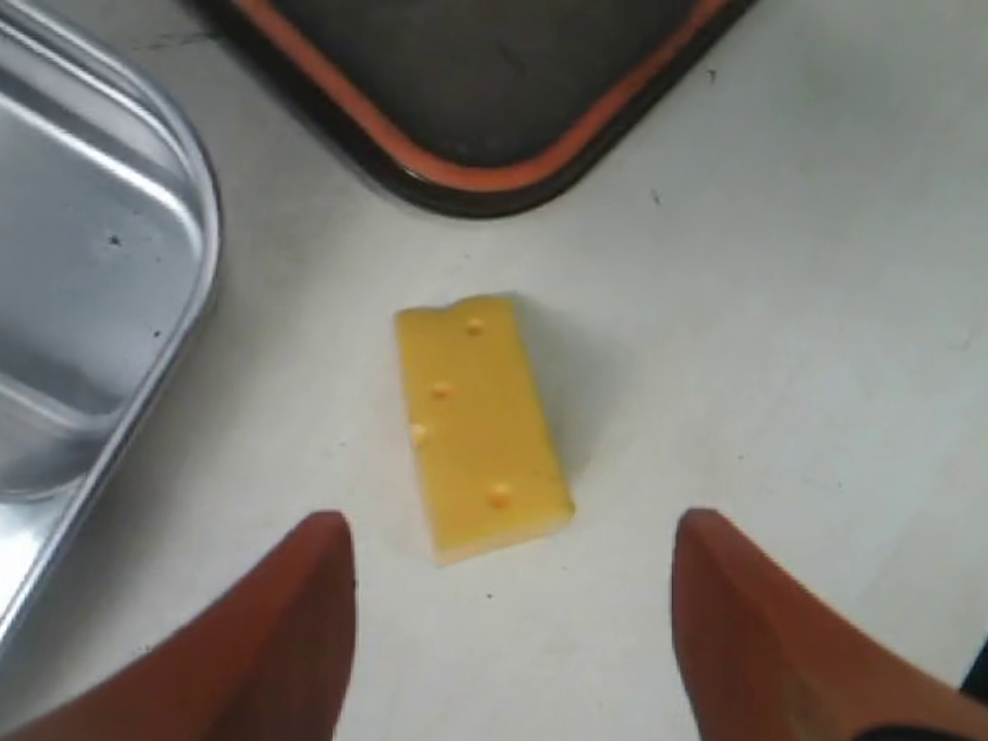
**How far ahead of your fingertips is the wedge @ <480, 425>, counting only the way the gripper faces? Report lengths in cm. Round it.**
Approx. 7 centimeters.

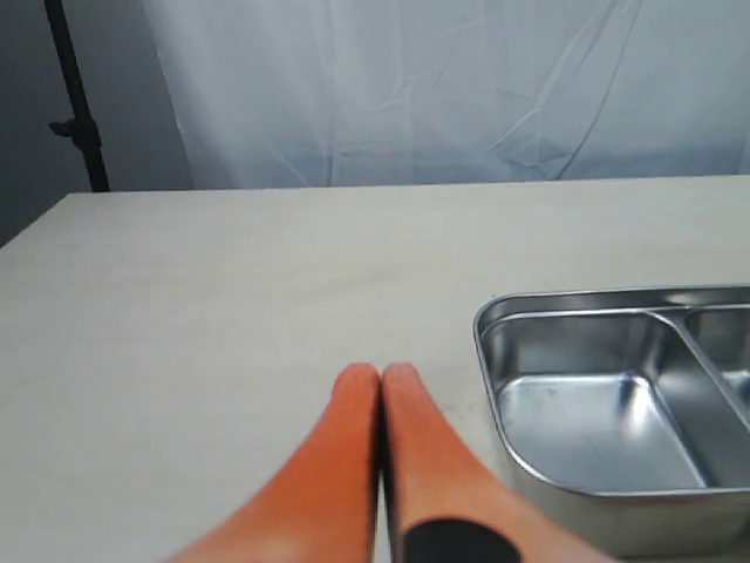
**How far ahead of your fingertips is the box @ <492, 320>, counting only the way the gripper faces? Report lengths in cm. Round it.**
Approx. 23 centimeters.

